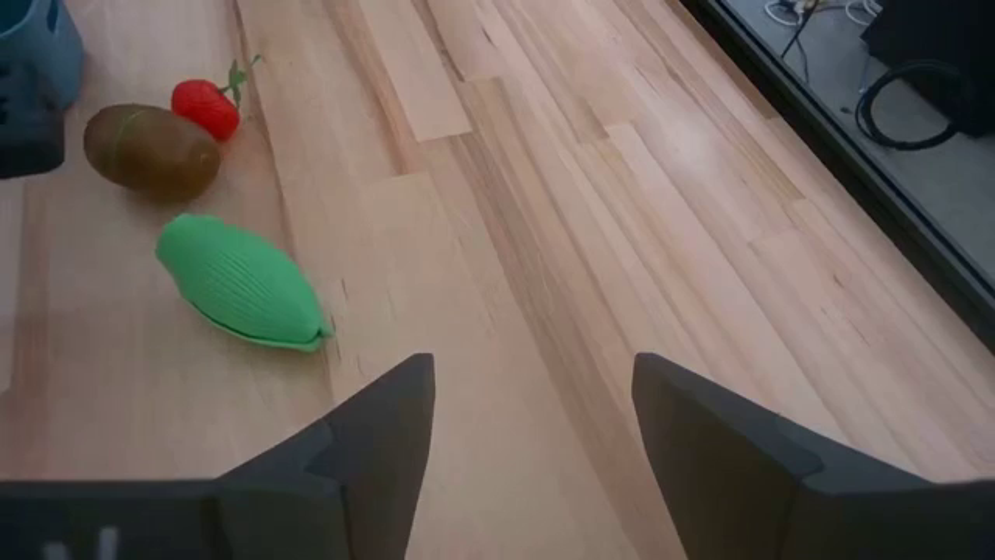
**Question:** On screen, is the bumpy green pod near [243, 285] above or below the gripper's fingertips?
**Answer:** above

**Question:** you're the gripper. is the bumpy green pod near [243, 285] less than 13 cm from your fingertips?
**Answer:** no

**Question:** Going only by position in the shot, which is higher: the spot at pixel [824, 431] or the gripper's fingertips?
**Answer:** the gripper's fingertips

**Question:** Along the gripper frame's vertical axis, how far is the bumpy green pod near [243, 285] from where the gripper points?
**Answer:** 2.9 cm down

